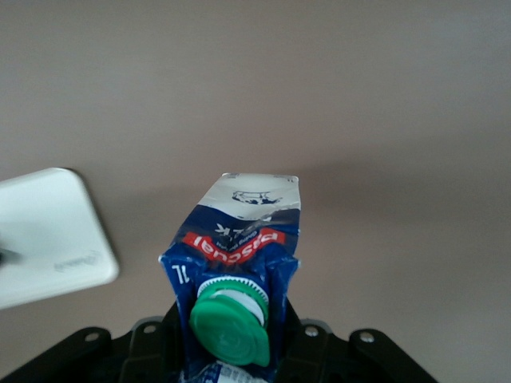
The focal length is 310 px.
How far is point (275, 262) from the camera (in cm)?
11.1
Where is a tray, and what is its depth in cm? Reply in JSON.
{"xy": [47, 239], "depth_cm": 55.1}
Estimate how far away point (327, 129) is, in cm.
49.6
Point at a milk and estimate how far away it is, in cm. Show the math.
Location: (235, 263)
Edges: (167, 277), (291, 279)
Span in pixels = sqrt((291 - 167)^2 + (279 - 277)^2) = 124 px
True span: about 4.6 cm
Distance from the camera = focal length * true span / span in pixels = 310 * 4.6 / 124 = 11.5 cm
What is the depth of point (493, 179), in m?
0.516
